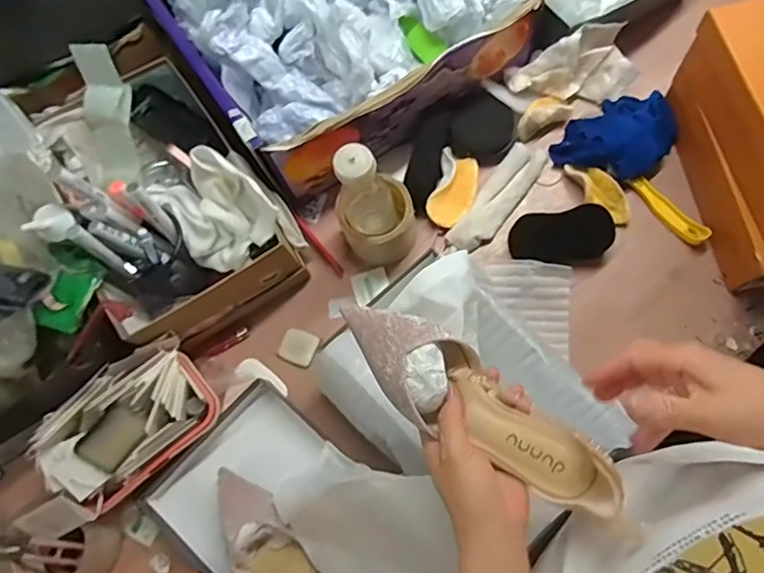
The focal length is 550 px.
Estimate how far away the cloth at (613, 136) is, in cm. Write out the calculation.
Edge pixels: (549, 155), (677, 128)
Actual span across the view ≈ 17.5 cm
Apparent span = √((677 - 549)² + (155 - 128)²) = 131 px
Depth = focal length × actual span / apparent span = 550 × 17.5 / 131 = 73.5 cm
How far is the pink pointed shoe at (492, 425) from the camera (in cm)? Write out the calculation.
Edge pixels: (339, 303), (618, 520)
Actual span across the view ≈ 26.4 cm
Apparent span = √((618 - 339)² + (520 - 303)²) = 353 px
Depth = focal length × actual span / apparent span = 550 × 26.4 / 353 = 41.1 cm
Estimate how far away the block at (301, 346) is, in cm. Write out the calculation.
Edge pixels: (306, 330), (290, 364)
Actual span across the view ≈ 4.4 cm
Apparent span = √((306 - 290)² + (364 - 330)²) = 38 px
Depth = focal length × actual span / apparent span = 550 × 4.4 / 38 = 63.7 cm
